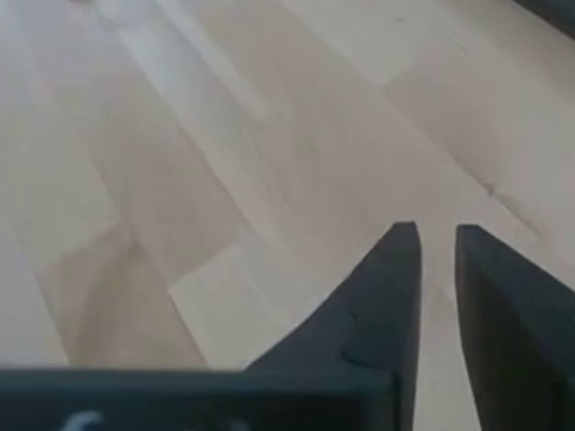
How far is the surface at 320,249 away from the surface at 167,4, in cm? 21.9 centimetres
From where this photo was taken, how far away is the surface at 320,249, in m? 0.267 metres
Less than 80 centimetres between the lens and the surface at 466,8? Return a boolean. true
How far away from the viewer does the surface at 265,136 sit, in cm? 31.2 centimetres
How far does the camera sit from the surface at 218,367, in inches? 9.8 inches
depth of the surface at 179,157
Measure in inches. 12.5 inches
